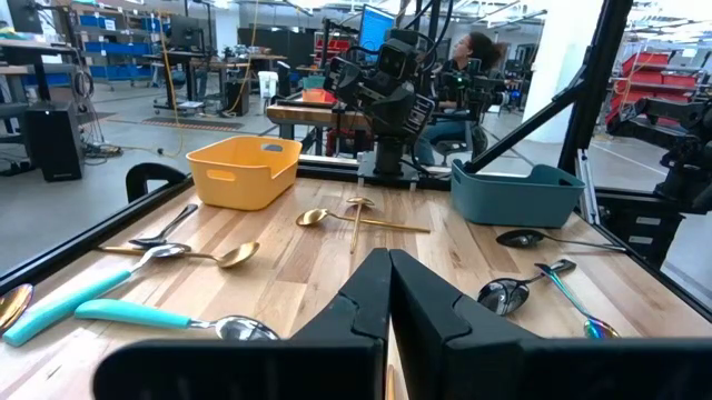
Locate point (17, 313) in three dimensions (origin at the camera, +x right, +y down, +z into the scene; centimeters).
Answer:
(-30.7, 10.0, 32.1)

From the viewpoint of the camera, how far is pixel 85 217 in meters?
2.379

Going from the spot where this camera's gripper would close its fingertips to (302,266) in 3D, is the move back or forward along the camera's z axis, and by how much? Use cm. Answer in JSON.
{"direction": "forward", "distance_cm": 34.2}

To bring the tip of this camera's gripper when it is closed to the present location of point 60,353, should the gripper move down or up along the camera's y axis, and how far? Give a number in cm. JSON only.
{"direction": "down", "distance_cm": 10.7}

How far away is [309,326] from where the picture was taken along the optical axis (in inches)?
2.44

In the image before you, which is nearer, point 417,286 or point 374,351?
point 374,351

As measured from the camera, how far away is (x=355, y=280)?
0.265ft

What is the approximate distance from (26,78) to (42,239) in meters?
2.250

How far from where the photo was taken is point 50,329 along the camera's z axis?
0.320 meters

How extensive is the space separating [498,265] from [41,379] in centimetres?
48.4

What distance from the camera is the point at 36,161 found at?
287.5 cm

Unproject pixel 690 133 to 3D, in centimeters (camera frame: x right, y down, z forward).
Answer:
(64.5, -13.4, 69.2)

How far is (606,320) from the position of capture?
38.9cm

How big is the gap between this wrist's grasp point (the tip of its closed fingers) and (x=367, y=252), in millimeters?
387

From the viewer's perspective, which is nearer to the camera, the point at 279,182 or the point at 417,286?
the point at 417,286

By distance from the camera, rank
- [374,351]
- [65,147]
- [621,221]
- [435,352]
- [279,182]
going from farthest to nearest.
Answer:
[65,147], [621,221], [279,182], [435,352], [374,351]

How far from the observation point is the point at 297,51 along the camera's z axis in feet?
15.772

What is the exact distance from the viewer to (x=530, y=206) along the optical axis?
58.7 cm

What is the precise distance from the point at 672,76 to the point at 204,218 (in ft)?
20.028

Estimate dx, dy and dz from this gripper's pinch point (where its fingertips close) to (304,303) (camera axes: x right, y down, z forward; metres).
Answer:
(-0.067, 0.088, 0.272)

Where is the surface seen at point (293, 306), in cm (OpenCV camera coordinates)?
(-6.8, 10.8, 37.6)

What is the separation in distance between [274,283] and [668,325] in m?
0.437

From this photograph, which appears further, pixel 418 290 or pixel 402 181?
pixel 402 181

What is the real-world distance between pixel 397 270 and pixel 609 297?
46.4 cm

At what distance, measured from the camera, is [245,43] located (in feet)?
15.792

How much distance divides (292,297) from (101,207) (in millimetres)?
2770

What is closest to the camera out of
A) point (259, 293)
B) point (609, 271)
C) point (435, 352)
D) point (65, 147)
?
point (435, 352)
